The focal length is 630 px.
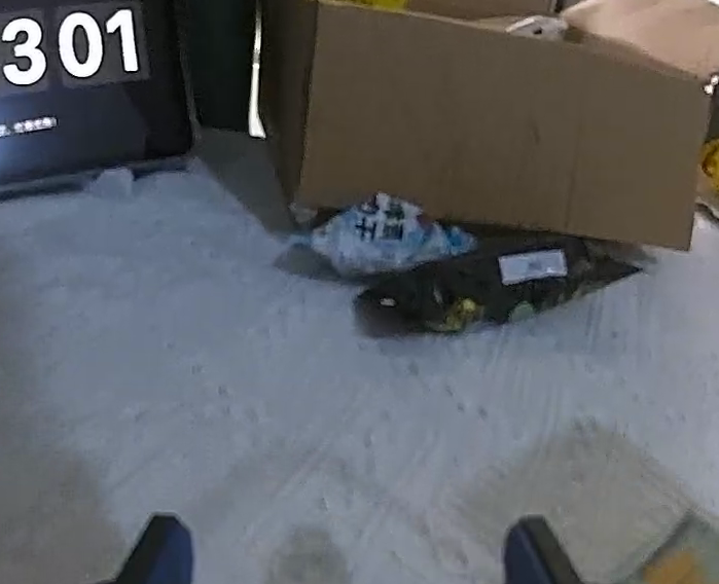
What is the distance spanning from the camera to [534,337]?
0.302m

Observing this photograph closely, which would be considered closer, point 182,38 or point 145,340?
point 145,340

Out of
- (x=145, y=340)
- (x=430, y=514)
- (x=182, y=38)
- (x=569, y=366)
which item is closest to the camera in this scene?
(x=430, y=514)

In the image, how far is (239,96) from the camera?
491mm

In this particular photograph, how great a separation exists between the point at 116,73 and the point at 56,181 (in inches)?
3.24

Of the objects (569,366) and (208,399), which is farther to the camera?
(569,366)

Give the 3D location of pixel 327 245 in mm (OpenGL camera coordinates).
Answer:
(-15, 23, -301)

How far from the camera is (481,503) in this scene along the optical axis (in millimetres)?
204

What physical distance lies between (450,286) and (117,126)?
0.794ft

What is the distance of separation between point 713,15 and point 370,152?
35.6 cm

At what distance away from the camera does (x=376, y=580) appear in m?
0.172

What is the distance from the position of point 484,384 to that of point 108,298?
6.82 inches

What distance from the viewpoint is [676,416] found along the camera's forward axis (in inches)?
10.35

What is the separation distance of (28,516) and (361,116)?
0.238 meters

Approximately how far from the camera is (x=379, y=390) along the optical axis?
249 millimetres

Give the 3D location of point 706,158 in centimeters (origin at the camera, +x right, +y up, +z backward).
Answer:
(32.1, 13.3, -51.8)

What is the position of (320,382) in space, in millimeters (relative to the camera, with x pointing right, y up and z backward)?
(-15, -36, -247)

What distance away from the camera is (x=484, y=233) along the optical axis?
14.13 inches

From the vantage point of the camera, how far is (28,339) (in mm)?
241

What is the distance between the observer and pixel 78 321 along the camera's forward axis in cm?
25.8

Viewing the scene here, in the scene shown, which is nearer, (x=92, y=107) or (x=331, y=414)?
(x=331, y=414)

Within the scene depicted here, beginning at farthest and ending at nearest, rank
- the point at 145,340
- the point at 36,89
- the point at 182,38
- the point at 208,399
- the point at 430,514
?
the point at 182,38
the point at 36,89
the point at 145,340
the point at 208,399
the point at 430,514

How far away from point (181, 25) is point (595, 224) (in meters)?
0.305
